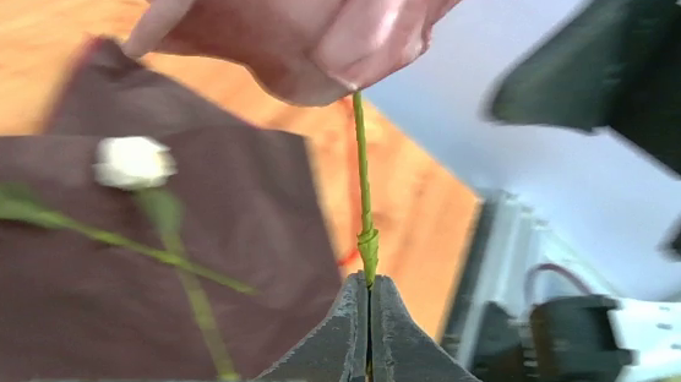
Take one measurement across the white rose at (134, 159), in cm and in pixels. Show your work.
Physical size ~ 3.9 cm
Edge pixels: (134, 137), (134, 190)
Size in the image = 190 - 137 = 53 px
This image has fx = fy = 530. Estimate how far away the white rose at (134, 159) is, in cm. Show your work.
Depth = focal length * physical size / size in the image = 530 * 3.9 / 53 = 39.0 cm
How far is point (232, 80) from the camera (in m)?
0.545
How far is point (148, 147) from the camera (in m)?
0.395
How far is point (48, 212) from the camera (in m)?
0.360
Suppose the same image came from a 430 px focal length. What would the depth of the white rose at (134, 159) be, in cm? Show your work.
Depth = focal length * physical size / size in the image = 430 * 3.9 / 53 = 31.6 cm
